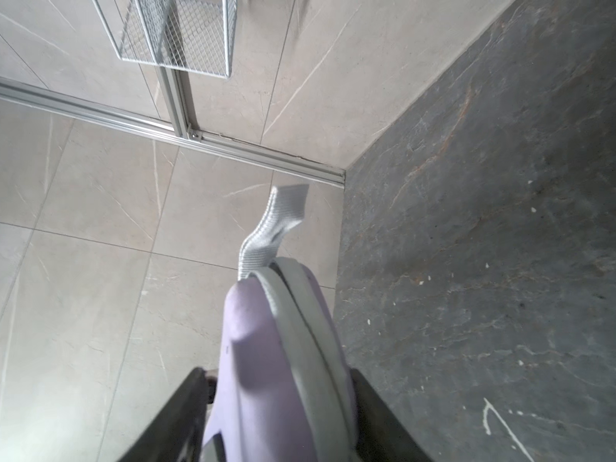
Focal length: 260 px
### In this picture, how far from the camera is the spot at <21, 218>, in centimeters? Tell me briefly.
50.1 cm, roughly.

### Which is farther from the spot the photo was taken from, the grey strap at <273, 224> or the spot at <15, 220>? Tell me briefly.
The spot at <15, 220>, it's more distant.

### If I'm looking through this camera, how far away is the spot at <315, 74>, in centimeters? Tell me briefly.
I'd say 43.5 cm.

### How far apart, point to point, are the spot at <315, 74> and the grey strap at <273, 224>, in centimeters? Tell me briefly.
It comes to 42.4 cm.

